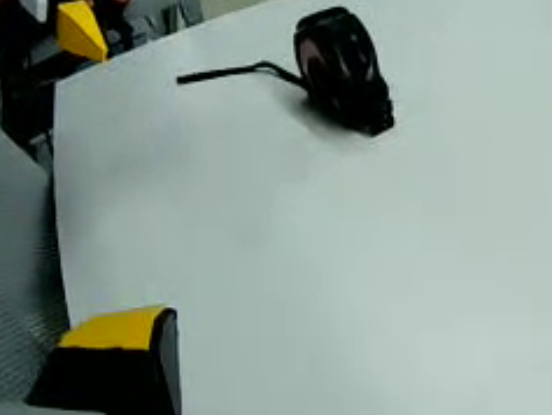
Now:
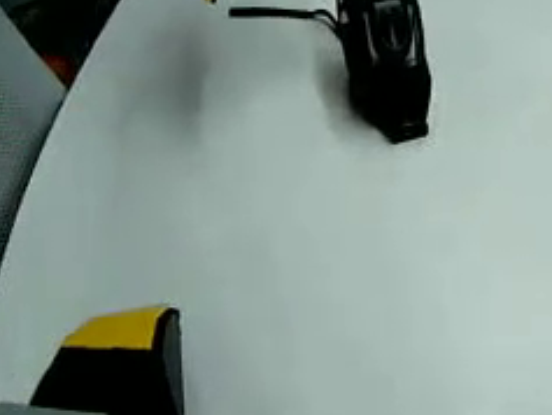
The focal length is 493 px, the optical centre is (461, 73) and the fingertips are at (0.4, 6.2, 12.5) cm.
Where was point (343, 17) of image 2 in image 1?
[313, 53]
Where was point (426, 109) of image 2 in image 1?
[391, 107]
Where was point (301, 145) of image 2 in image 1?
[301, 157]
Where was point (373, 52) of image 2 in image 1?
[347, 72]
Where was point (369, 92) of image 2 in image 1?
[347, 103]
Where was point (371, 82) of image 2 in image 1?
[347, 95]
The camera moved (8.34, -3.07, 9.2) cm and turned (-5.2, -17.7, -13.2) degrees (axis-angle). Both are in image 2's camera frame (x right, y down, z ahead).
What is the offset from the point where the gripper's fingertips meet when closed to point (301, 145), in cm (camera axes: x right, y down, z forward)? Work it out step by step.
In image 1: (301, 157)
Lens distortion: small
Corrected for the turn = (301, 157) rotated by (5.2, 17.7, 13.2) degrees = (449, 89)
Parallax in x = 449 − 301 = 148 px
Pixels from centre = 449 − 461 = -12 px
Depth = (focal length × move right − pixels from centre × move ahead) / parallax = (493 × 8.34 − (-12) × 9.2) / 148 = (4111.62 − (-110.4)) / 148 = 4222.02 / 148 = 28.5 cm
Right of the camera ≈ -9.7 cm
Down from the camera ≈ 4.4 cm
Offset = (right, down, depth) − fingertips = (-9.7, 4.4, 28.5) − (0.4, 6.2, 12.5) = (-10.1, -1.8, 16.0) cm
If I closed now, would that point be between the fingertips? no
